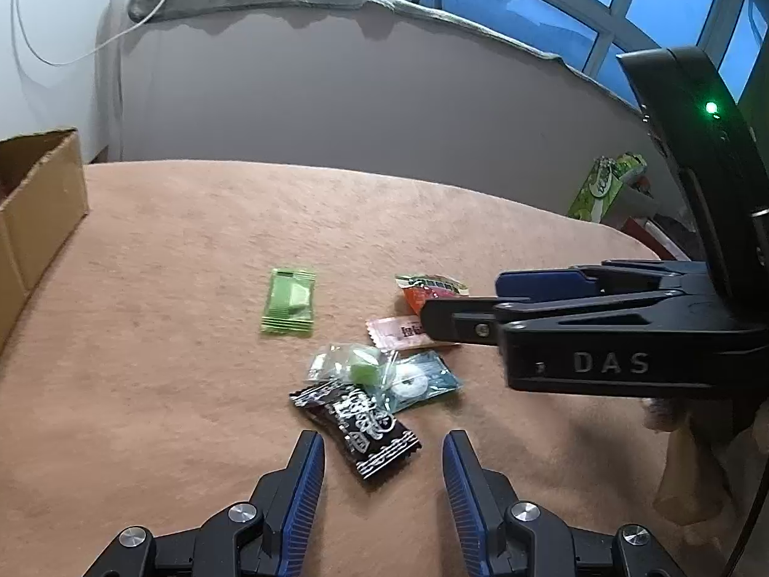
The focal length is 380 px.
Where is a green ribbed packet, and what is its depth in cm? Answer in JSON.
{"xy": [286, 314], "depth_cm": 17.9}
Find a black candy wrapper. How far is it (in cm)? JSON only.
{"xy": [372, 438], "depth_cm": 14.0}
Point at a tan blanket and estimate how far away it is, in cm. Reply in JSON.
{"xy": [139, 391], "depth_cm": 13.4}
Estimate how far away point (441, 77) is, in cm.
58.7
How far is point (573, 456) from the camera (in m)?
0.167
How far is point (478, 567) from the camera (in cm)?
6.6
